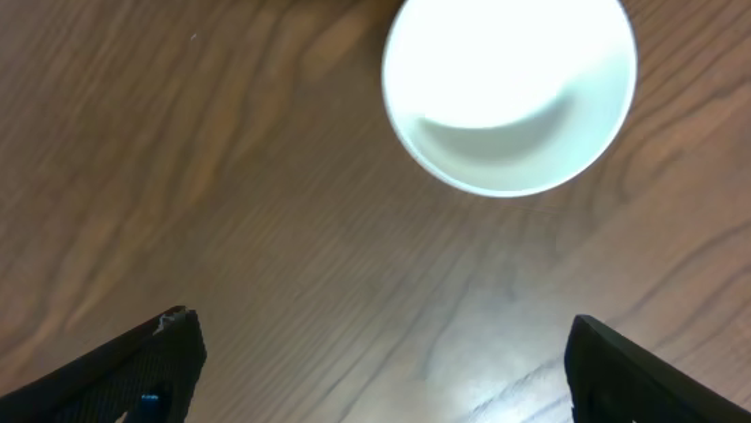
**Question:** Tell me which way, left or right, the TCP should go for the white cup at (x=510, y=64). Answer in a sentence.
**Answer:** It's right for the white cup at (x=510, y=64).

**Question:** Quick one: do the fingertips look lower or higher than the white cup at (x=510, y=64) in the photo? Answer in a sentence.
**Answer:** The fingertips are lower in the photo.

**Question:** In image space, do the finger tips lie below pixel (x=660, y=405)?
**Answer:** No.

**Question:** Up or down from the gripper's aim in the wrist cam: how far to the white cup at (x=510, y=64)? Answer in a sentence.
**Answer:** Shift 2.9 centimetres up to line up.

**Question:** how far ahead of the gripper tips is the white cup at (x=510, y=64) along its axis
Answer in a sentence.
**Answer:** That'd be 19.0 centimetres.

